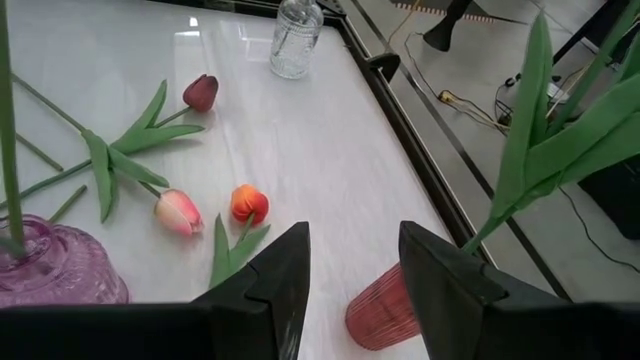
Prompt: How much must you move, and which ways, to put your fingers on the red ribbed vase at pixel (385, 310)?
Response: 3.6cm right, 12.3cm down, 10.0cm forward

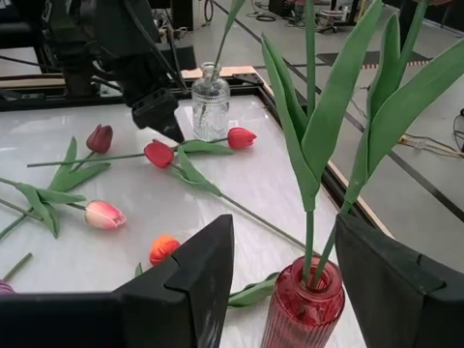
Prompt: How much must you move, and which ways, to put your fingers on the red vase?
Response: 1.9cm right, 9.8cm down, 6.5cm forward

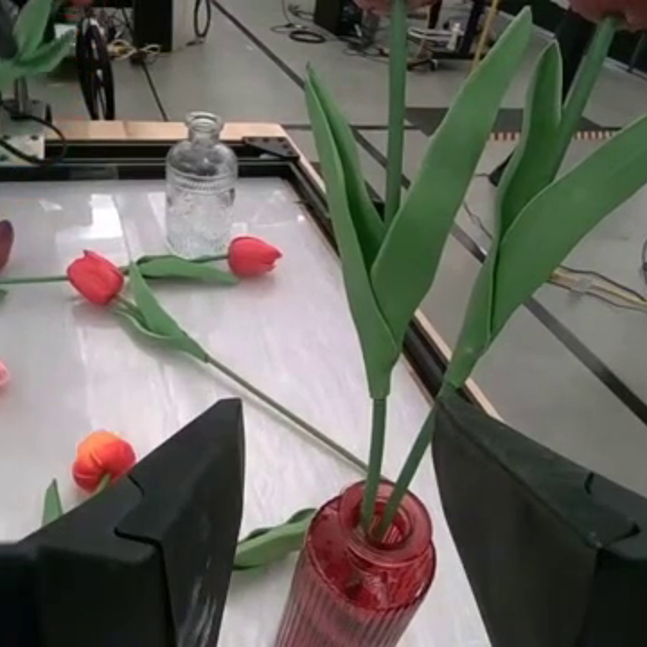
Prompt: How much must you move, and which ways, to put your fingers on the red vase?
Response: 1.6cm right, 10.0cm down, 6.7cm forward

